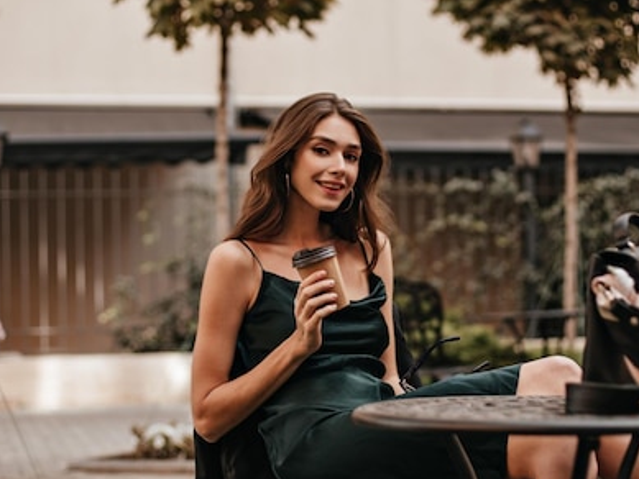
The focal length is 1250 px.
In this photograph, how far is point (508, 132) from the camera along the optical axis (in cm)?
1446

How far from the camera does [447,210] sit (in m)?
14.7

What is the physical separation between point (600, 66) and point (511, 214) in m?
4.60

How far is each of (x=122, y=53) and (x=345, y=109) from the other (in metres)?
12.1

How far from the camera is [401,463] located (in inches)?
108

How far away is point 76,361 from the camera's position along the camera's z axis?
495 inches

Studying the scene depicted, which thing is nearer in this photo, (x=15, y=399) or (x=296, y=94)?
(x=15, y=399)

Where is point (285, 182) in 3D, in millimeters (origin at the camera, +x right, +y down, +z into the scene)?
(-90, -148, 3279)

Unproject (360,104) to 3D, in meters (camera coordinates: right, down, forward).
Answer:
(0.50, -1.66, 15.33)

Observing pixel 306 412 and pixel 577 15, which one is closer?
pixel 306 412

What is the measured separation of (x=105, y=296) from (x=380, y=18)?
4.76m

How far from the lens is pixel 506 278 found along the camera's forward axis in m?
14.6

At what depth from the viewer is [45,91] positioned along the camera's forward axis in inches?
577

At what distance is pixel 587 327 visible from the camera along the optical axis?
6.90 feet

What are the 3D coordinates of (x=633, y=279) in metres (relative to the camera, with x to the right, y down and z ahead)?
(0.52, 0.07, 2.06)

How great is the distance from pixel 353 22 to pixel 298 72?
3.10 ft

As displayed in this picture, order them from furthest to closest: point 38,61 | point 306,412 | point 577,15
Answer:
point 38,61, point 577,15, point 306,412

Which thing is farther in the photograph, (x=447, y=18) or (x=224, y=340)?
(x=447, y=18)

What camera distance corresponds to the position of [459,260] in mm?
14586

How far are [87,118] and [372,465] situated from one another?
11.7 metres

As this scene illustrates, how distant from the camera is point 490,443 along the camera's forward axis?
2.69 meters

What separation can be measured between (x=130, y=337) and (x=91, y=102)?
3175 mm

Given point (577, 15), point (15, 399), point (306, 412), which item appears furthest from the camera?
point (15, 399)
